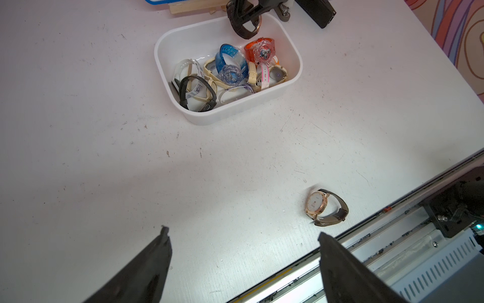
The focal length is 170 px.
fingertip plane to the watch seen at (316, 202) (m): 0.152
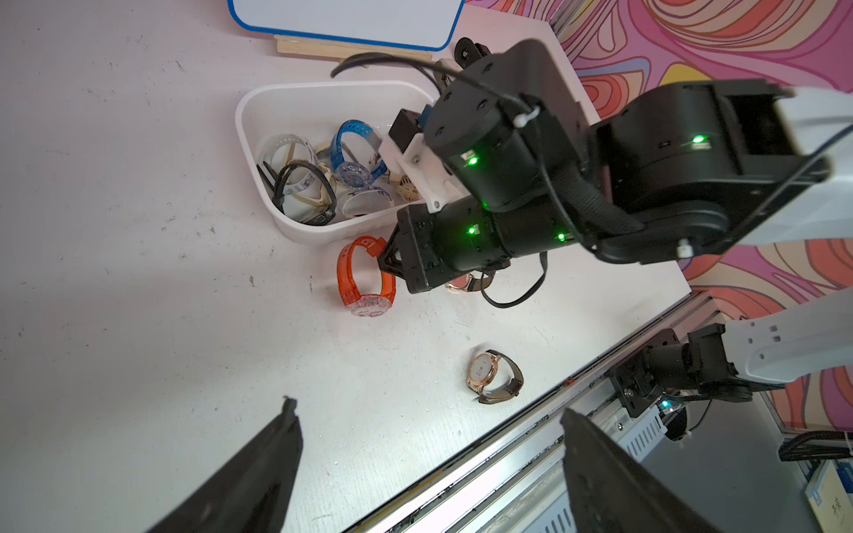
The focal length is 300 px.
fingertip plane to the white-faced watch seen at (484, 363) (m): 0.200
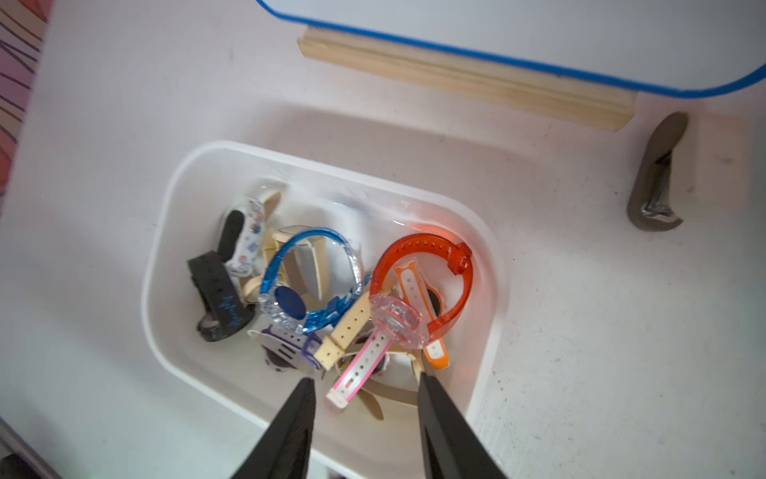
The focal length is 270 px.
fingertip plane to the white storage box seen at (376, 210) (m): 0.148
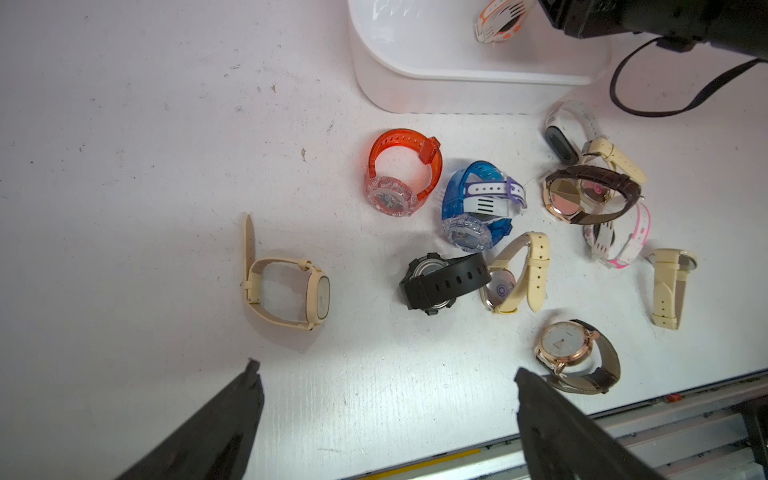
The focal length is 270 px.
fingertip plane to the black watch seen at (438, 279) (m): 0.086
